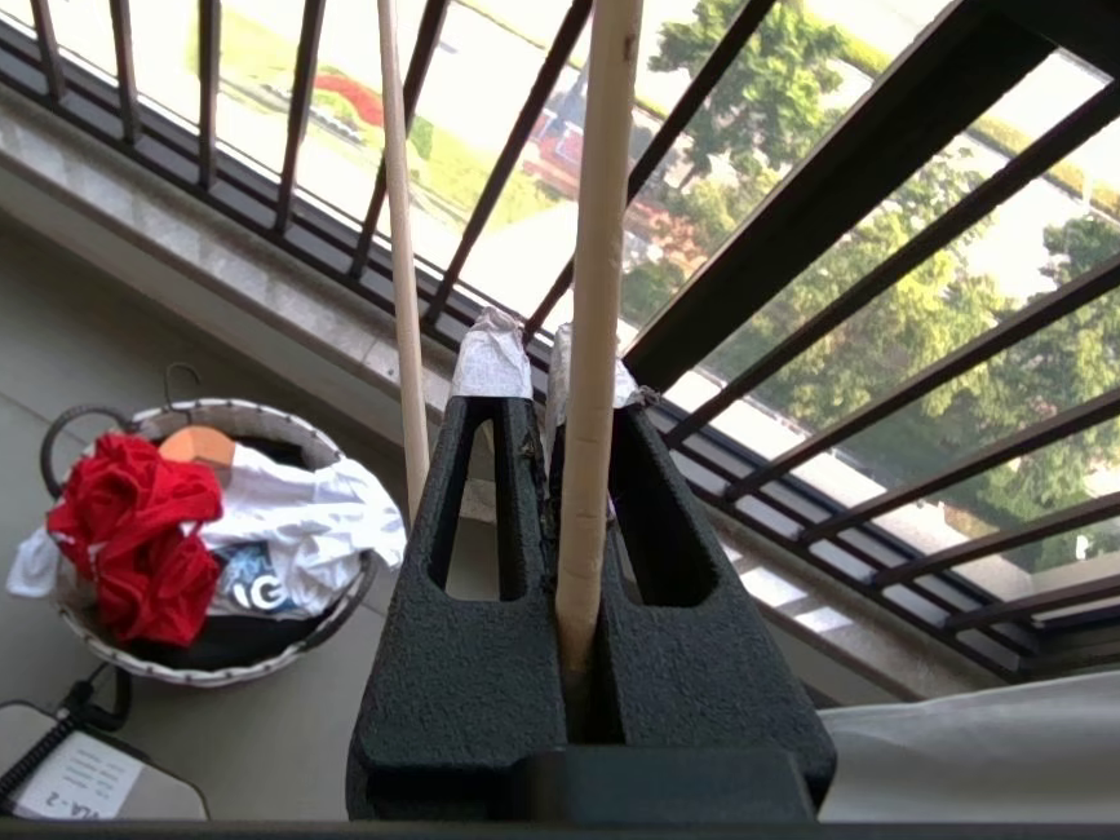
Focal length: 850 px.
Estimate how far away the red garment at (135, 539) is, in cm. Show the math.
Real size ≈ 18.9 cm
Edge pixels: (56, 508), (220, 573)
Apparent size = √((220 - 56)² + (573 - 508)²) = 176 px
Distance = focal length · real size / apparent size = 850 · 18.9 / 176 = 91.3 cm
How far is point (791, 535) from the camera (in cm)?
120.5
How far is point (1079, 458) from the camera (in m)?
0.91
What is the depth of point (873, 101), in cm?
68.9
